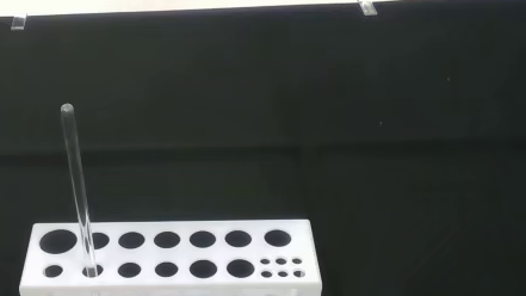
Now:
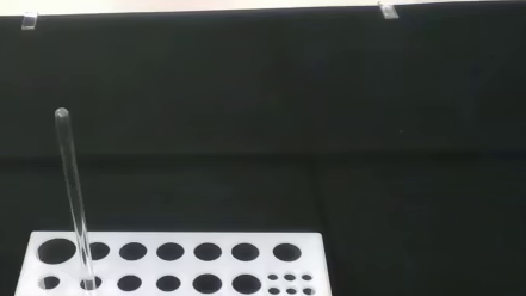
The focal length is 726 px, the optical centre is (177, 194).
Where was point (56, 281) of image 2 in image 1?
[59, 269]
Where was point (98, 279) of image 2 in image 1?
[100, 267]
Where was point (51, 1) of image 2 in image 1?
[35, 1]
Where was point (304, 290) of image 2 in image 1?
[295, 273]
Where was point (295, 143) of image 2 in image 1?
[281, 136]
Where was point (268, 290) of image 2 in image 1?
[261, 274]
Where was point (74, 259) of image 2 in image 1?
[76, 249]
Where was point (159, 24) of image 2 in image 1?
[146, 23]
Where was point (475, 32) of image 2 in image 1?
[451, 27]
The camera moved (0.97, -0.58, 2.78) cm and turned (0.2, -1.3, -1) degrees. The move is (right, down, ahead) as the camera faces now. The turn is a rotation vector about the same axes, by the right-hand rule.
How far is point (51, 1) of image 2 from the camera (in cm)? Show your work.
Match in image 1: (35, 1)
Lens distortion: small
With the camera's turn undone = (35, 1) rotated by (-0.2, 1.3, 1) degrees = (55, 2)
Parallax in x = 55 - 51 = 4 px, too small to triangulate
Estimated depth ~ 254.6 cm
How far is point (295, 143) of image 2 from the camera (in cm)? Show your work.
Match in image 1: (281, 136)
Lens distortion: small
With the camera's turn undone = (281, 136) rotated by (-0.2, 1.3, 1) degrees = (299, 140)
Parallax in x = 299 - 295 = 4 px, too small to triangulate
Estimated depth ~ 79.5 cm
